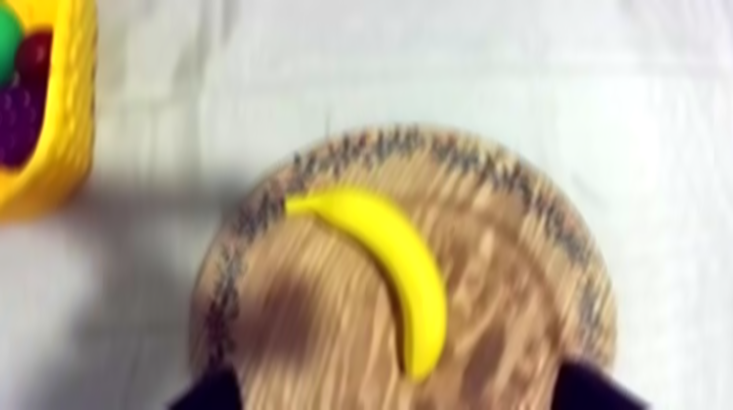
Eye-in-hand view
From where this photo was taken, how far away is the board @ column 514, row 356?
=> Roughly 15.7 inches.
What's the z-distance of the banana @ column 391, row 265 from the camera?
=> Roughly 15.2 inches.
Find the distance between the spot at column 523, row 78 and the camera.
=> Roughly 17.2 inches.
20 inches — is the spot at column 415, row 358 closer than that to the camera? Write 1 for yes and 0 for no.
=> 1
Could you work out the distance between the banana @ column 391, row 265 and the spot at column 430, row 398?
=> Roughly 4.4 inches.
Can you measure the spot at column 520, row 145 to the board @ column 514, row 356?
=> Roughly 6.8 inches.
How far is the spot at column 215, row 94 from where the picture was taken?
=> Roughly 16.1 inches.
